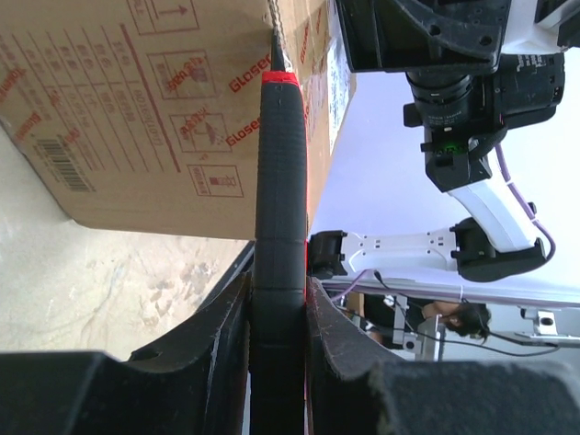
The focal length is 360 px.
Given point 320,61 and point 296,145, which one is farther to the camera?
point 320,61

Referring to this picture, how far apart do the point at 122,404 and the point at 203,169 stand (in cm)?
17.4

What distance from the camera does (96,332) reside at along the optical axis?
0.307 m

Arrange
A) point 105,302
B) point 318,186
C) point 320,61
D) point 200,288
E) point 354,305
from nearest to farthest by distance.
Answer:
1. point 320,61
2. point 318,186
3. point 105,302
4. point 200,288
5. point 354,305

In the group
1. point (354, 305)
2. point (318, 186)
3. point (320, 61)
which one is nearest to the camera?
point (320, 61)

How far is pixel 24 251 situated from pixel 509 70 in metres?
0.402

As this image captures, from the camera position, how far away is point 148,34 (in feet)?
0.528

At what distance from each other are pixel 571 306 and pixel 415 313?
37.6 cm

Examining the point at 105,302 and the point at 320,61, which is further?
the point at 105,302

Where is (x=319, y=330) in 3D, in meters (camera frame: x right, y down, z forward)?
(0.007, 0.027, 0.085)

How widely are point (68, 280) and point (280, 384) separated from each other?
0.790 feet

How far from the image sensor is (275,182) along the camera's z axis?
0.115m

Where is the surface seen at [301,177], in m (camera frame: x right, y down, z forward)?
(0.004, -0.013, 0.117)

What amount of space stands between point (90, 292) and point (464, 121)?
37.8 centimetres

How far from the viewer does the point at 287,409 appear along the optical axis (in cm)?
10.3

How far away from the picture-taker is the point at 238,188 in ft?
0.689

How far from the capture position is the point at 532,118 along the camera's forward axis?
324mm

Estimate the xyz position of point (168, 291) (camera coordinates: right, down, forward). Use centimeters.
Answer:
(-13.6, 8.3, 40.2)

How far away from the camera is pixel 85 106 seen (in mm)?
197

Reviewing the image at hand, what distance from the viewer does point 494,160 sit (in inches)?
16.47

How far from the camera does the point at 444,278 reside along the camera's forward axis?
0.957 meters

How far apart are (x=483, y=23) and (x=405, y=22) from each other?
0.058 meters
